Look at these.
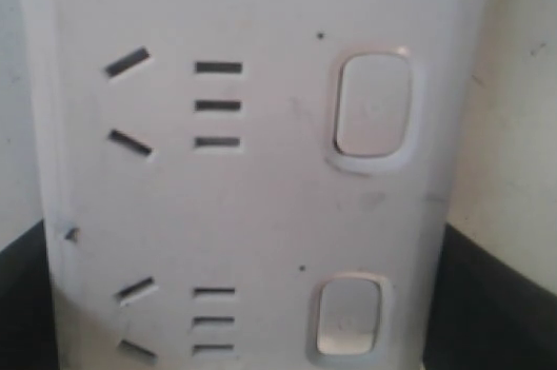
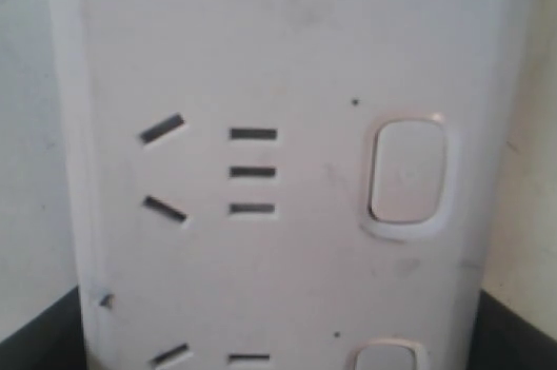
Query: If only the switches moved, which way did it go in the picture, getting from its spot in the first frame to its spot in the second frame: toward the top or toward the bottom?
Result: Toward the bottom
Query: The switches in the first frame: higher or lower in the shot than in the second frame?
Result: Higher
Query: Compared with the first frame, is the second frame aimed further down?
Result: No
